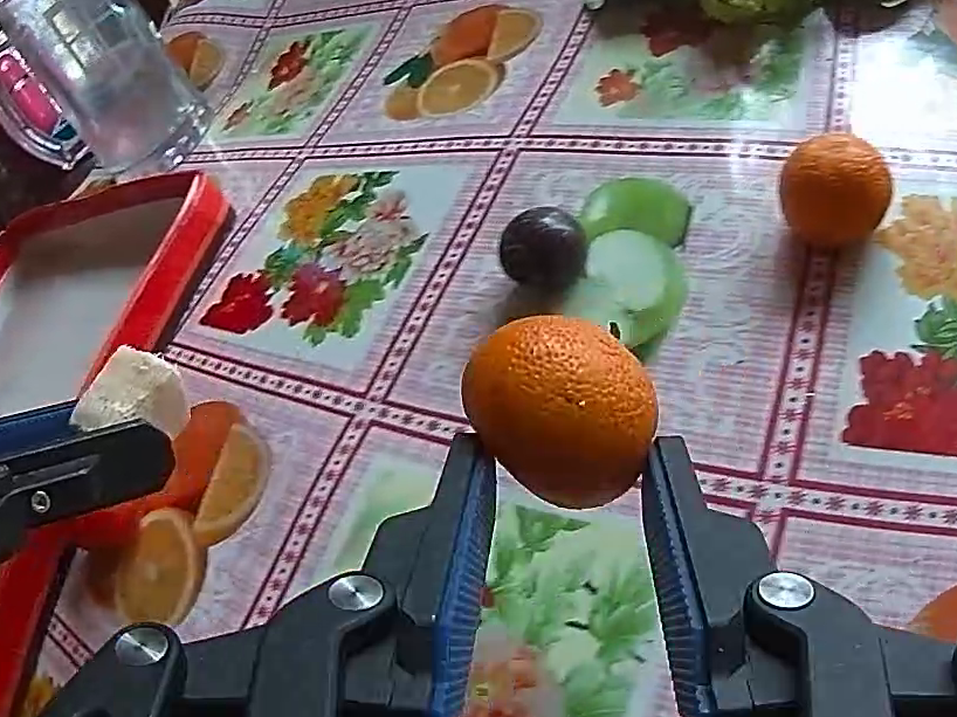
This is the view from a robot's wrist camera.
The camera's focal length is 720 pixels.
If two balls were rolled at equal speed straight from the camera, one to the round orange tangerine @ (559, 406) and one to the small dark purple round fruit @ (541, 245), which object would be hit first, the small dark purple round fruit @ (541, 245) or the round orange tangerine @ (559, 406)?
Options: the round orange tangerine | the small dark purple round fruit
the round orange tangerine
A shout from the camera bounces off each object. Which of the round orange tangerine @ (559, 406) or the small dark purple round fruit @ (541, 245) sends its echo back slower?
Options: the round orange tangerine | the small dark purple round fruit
the small dark purple round fruit
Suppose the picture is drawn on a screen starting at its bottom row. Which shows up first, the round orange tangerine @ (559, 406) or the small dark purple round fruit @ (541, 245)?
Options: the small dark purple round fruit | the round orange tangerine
the round orange tangerine
